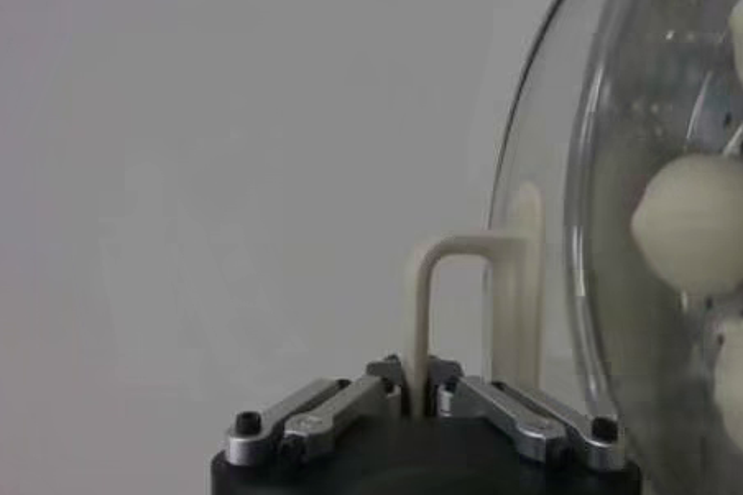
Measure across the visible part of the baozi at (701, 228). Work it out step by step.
True size ≈ 7.6 cm
Endpoints: (701, 155), (701, 298)
Size in the image = 298 − 155 = 143 px
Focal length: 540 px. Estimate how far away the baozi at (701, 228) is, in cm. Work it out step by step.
Depth = focal length × true size ÷ size in the image = 540 × 7.6 ÷ 143 = 28.7 cm
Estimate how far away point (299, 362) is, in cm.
55.5
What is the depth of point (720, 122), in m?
0.295
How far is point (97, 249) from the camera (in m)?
0.553
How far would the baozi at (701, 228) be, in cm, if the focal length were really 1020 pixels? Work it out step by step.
Depth = focal length × true size ÷ size in the image = 1020 × 7.6 ÷ 143 = 54.2 cm
